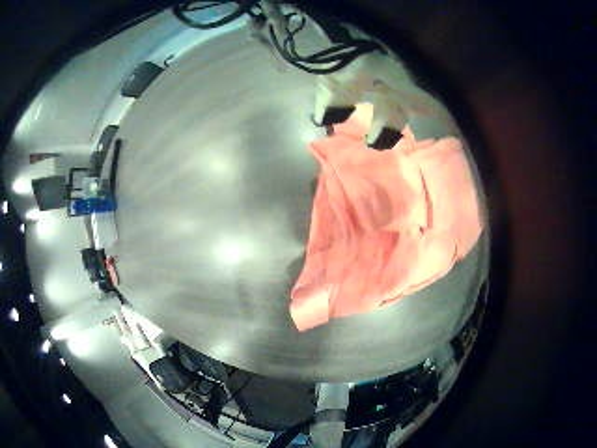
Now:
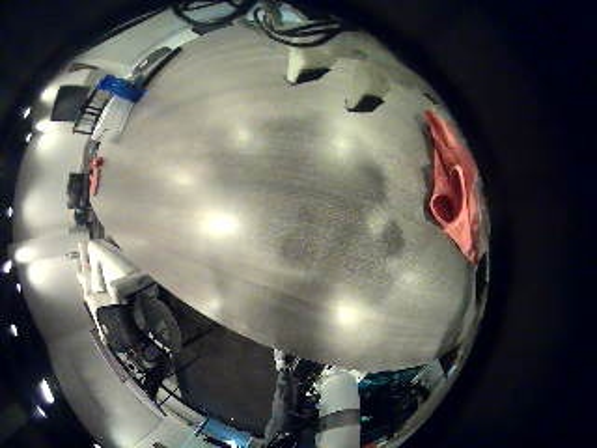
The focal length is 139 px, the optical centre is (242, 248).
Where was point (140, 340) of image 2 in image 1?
[193, 380]
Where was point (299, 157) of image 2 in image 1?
[225, 283]
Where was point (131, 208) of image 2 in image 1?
[154, 303]
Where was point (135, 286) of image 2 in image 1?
[175, 337]
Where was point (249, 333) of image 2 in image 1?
[244, 367]
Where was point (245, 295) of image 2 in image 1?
[232, 351]
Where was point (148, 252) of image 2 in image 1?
[176, 330]
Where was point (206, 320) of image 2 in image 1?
hidden
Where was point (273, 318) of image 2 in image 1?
[250, 360]
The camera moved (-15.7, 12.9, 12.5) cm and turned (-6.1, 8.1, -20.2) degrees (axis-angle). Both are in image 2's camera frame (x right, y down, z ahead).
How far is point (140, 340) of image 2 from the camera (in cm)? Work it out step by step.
In image 1: (193, 380)
Lens distortion: too large to triangulate
Depth by eye ≈ 88.7 cm
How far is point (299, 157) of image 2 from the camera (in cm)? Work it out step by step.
In image 1: (225, 283)
Lens distortion: too large to triangulate
Depth by eye ≈ 14.3 cm
